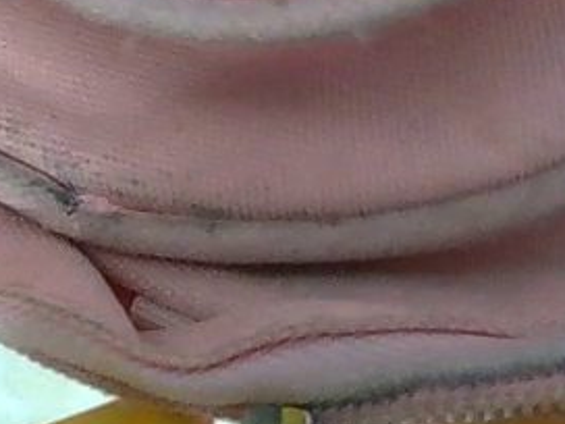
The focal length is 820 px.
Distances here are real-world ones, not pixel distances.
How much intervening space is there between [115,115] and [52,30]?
1.1 cm

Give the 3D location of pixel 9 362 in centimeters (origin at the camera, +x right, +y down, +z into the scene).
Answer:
(-5.4, 2.9, 17.0)

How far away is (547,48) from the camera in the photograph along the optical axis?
0.086m

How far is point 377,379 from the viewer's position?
7.9 centimetres

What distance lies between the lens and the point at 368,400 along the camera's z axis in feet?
0.264

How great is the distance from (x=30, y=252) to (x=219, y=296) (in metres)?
0.021

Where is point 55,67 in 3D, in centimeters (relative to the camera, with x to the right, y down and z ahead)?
(-2.5, -1.6, 8.8)

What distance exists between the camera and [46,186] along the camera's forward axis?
8.9 centimetres

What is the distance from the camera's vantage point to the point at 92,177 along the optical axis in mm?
88

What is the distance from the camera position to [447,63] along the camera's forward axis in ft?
0.286

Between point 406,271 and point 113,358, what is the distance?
0.032 metres

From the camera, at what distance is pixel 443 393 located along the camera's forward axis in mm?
79

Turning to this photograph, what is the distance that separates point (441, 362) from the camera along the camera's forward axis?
3.09 inches

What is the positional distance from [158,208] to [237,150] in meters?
0.010

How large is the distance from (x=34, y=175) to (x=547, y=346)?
2.18 inches

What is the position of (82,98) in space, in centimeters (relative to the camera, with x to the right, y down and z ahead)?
(-2.2, -1.2, 8.9)

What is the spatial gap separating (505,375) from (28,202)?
2.06 inches

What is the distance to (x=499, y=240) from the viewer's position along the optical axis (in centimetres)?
8.8
